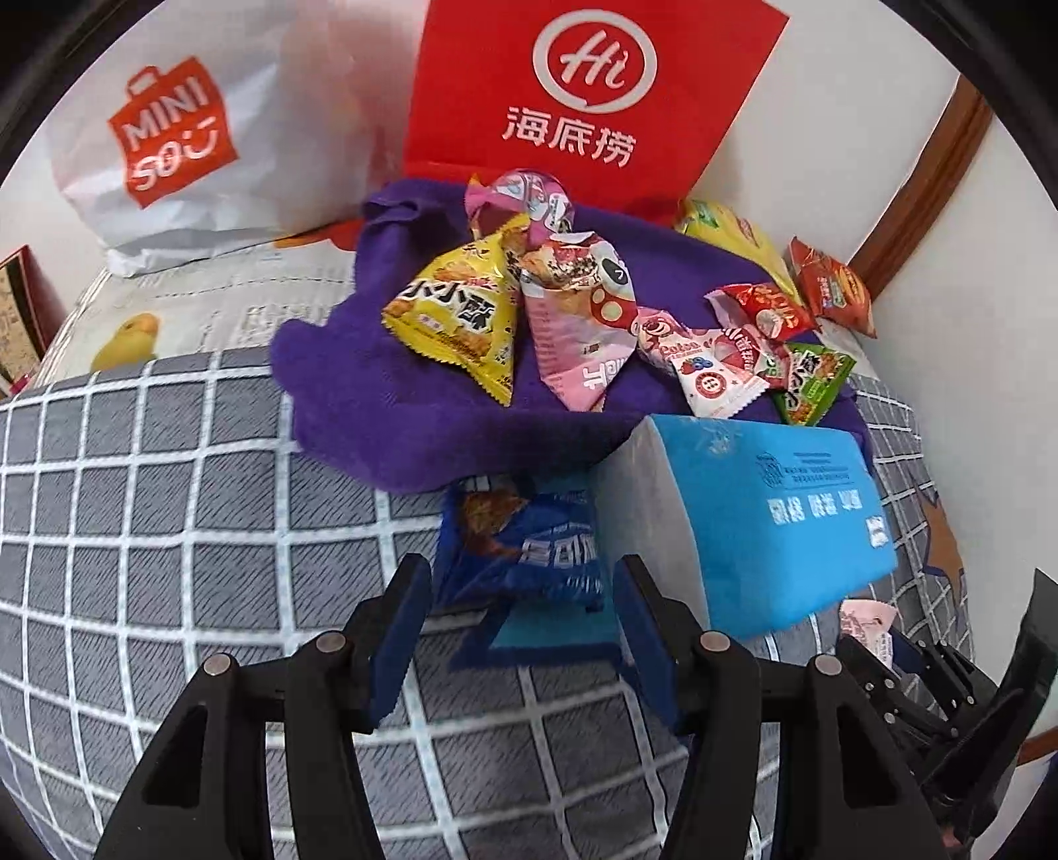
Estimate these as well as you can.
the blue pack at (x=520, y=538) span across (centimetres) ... 5.7
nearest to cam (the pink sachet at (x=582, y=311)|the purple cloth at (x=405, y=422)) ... purple cloth
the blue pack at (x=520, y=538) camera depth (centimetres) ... 13.9
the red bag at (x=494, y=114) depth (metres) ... 0.200
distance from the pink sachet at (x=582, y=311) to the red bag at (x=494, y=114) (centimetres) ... 17.6
